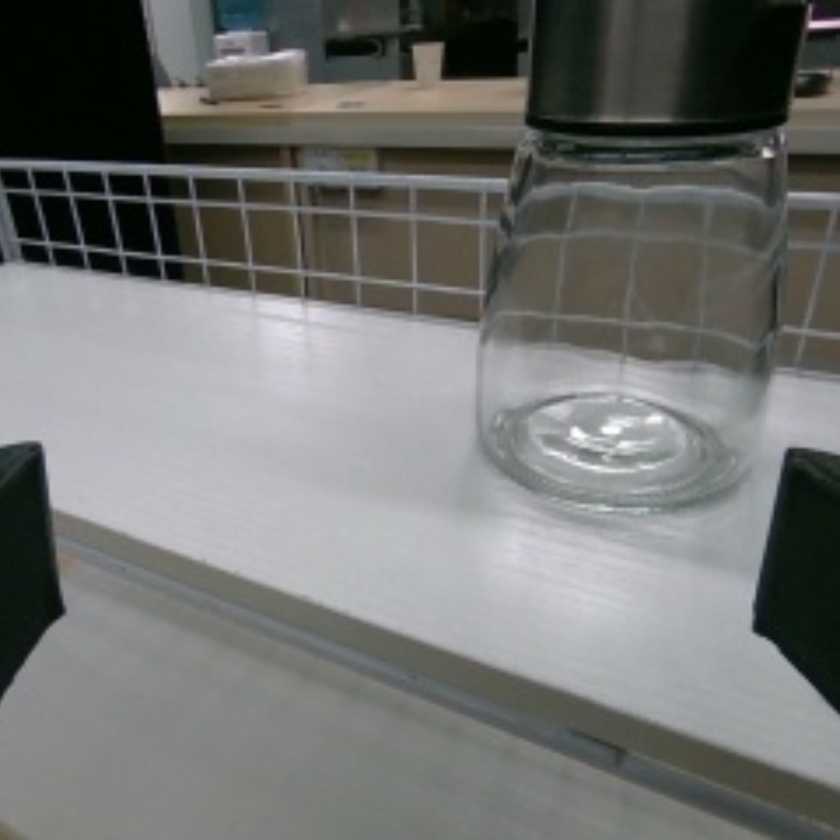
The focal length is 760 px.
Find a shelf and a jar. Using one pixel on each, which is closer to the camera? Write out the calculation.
Shelf: at (169, 404), depth ≈ 23.4 cm
Jar: at (635, 299), depth ≈ 14.8 cm
Compare the depths: 14.8 < 23.4
Closer to the camera: jar
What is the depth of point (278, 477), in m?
0.19
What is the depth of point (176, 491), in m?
0.19
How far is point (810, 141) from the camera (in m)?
1.16
